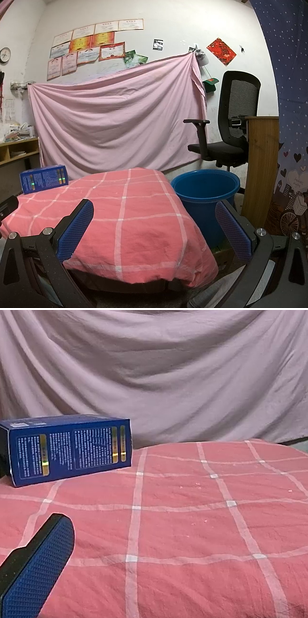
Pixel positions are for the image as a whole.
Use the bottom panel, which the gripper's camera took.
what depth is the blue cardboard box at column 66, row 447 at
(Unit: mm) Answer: 380mm or so.
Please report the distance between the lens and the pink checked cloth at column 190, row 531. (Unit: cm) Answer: 27.2cm, roughly.
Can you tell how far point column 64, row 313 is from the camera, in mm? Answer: Point column 64, row 313 sits about 1113mm away.
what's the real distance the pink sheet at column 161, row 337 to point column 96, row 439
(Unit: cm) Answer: Just about 90.1cm.
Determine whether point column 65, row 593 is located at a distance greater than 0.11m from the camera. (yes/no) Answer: Yes
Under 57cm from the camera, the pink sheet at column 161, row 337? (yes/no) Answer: No
